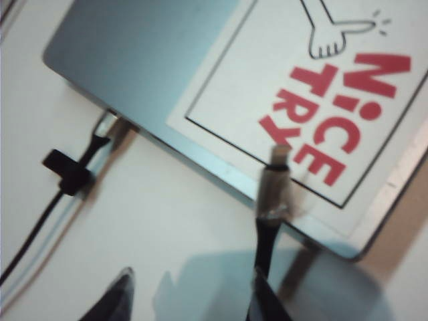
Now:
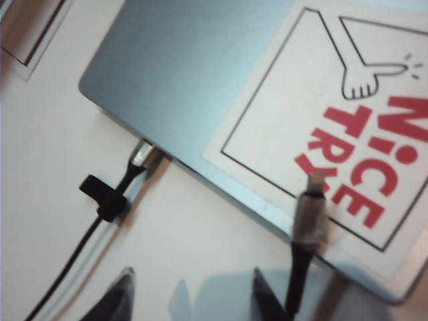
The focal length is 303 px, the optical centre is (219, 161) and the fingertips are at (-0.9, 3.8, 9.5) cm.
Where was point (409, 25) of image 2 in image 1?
out of view
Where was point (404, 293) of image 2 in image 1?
[363, 248]
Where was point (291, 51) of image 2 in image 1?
[260, 11]
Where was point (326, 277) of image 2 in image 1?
[293, 245]
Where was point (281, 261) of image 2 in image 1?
[249, 234]
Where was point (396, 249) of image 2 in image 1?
[356, 205]
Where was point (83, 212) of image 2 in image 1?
[46, 187]
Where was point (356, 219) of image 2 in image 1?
[317, 177]
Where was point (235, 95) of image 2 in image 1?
[200, 59]
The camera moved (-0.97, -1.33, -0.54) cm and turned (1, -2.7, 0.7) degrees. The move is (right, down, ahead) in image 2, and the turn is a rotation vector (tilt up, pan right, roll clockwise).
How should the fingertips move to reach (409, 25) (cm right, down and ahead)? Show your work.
Same point in image 1: out of view, so can't triangulate
Depth ≈ 11.6 cm
Right of the camera = (x - centre x) · depth / focal length = (409 - 219) · 11.6 / 303 = 7.3 cm
Down from the camera = (y - centre y) · depth / focal length = (25 - 161) · 11.6 / 303 = -5.2 cm
From the fingertips = (right, down, depth) - fingertips = (7.3, -5.2, 11.6) - (-0.9, 3.8, 9.5) = (8.2, -9.0, 2.1) cm
Between the fingers? no
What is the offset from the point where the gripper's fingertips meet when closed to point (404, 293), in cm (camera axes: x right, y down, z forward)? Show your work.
Same point in image 1: (363, 248)
Lens distortion: small
With the camera's turn undone = (363, 248) rotated by (-1, 2.7, -0.7) degrees = (383, 254)
Disparity in y = 254 - 293 = -39 px
Pixels from centre = 254 - 161 = 93 px
Depth = (focal length · move down - pixels from centre · move ahead) / disparity = (303 · (-1.33) - 93 · (-0.54)) / (-39) = (-402.99 - (-50.22)) / (-39) = -352.77 / (-39) = 9.0 cm
Right of the camera = (x - centre x) · depth / focal length = (404 - 219) · 9.0 / 303 = 5.5 cm
Down from the camera = (y - centre y) · depth / focal length = (293 - 161) · 9.0 / 303 = 3.9 cm
From the fingertips = (right, down, depth) - fingertips = (5.5, 3.9, 9.0) - (-0.9, 3.8, 9.5) = (6.4, 0.1, -0.5) cm
Between the fingers? no
